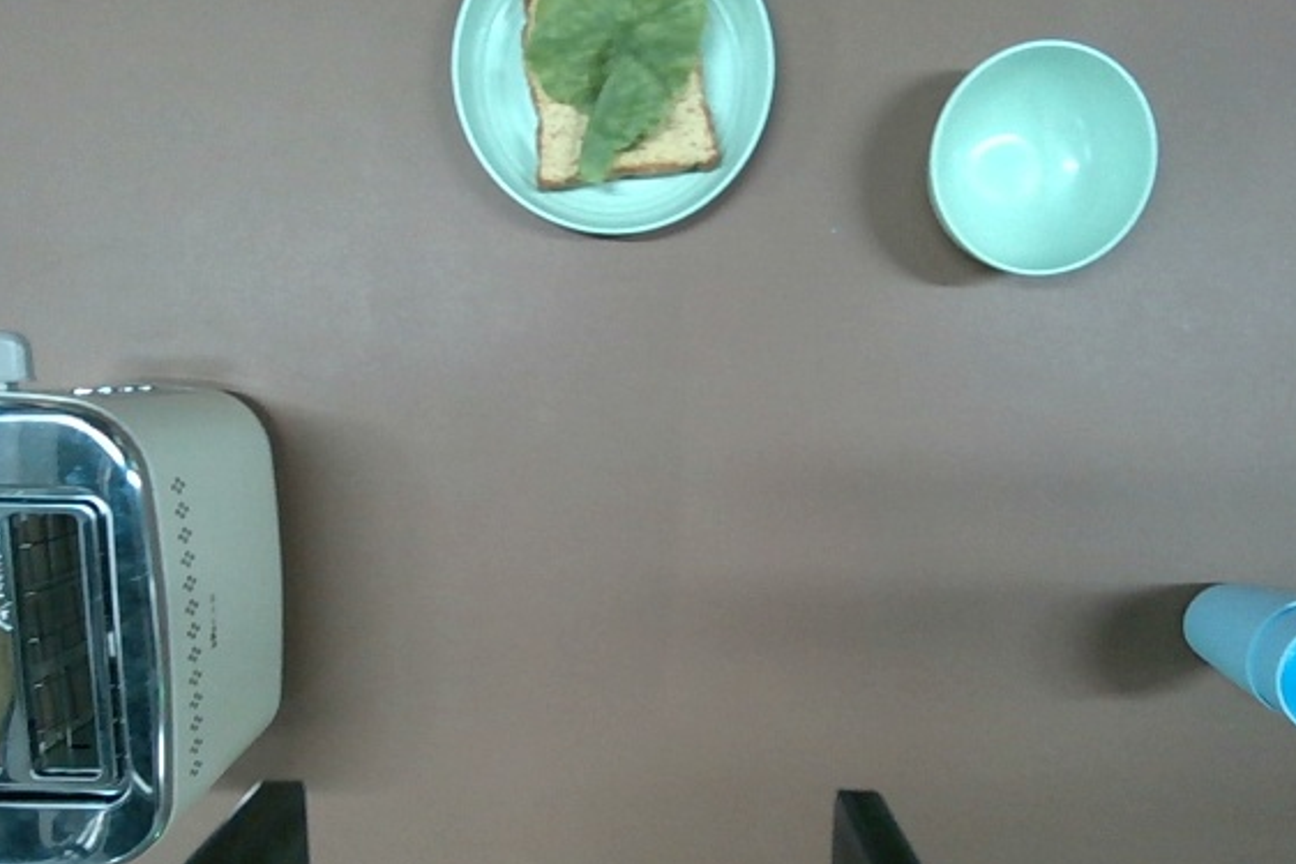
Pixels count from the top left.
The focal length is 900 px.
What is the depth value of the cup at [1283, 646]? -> 52.5 centimetres.
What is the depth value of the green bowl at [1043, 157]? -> 56.8 centimetres.
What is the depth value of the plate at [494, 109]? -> 56.7 centimetres.
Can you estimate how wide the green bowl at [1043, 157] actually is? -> 13.3 centimetres.
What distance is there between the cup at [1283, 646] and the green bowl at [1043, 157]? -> 33.3 centimetres.
